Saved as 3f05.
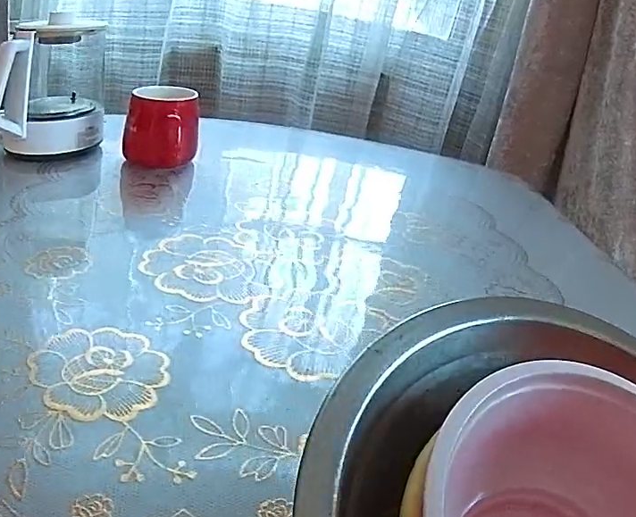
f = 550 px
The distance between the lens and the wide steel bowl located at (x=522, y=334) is eighteen centimetres.
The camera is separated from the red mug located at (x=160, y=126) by fifty-nine centimetres.
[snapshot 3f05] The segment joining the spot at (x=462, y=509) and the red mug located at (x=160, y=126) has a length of fifty-four centimetres.
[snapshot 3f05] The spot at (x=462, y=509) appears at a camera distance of fourteen centimetres.
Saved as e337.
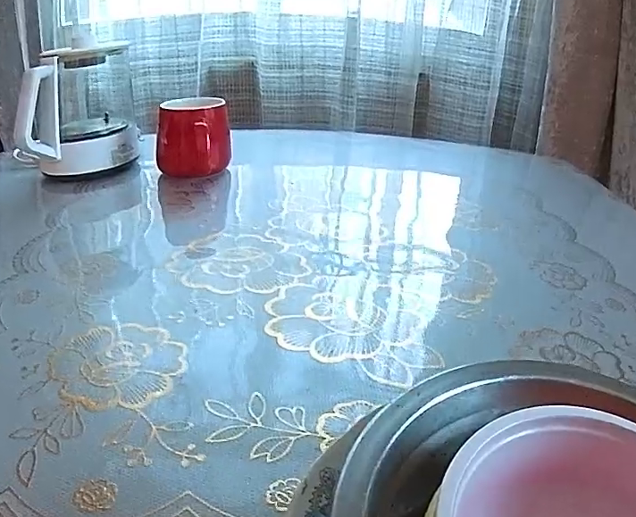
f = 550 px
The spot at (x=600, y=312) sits forty-two centimetres from the camera.
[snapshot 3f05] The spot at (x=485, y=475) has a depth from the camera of fifteen centimetres.
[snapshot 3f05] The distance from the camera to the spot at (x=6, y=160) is fifty-nine centimetres.
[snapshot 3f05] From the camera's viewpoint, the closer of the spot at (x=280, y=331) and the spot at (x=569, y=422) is the spot at (x=569, y=422).
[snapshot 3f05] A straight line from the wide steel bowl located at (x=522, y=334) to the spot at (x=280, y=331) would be twenty-three centimetres long.
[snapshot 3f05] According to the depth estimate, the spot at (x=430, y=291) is forty-nine centimetres from the camera.
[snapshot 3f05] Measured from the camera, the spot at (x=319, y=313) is forty-one centimetres away.
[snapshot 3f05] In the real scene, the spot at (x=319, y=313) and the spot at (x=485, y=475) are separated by twenty-seven centimetres, point to point.
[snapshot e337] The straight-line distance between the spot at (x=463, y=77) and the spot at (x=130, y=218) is eighty-four centimetres.
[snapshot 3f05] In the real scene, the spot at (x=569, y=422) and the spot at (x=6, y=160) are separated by sixty-six centimetres, point to point.
